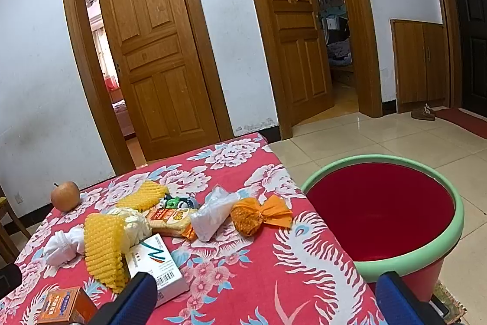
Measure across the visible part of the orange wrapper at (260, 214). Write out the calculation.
True size ≈ 6.4 cm
Endpoints: (232, 220), (288, 209)
Apparent size = √((288 - 232)² + (220 - 209)²) = 57 px
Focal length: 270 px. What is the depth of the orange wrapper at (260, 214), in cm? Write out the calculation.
Distance from the camera = focal length × true size / apparent size = 270 × 6.4 / 57 = 30.3 cm
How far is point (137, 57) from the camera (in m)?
1.80
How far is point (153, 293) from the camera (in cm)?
10.6
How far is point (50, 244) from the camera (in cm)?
28.7
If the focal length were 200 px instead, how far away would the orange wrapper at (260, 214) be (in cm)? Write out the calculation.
Distance from the camera = focal length × true size / apparent size = 200 × 6.4 / 57 = 22.5 cm
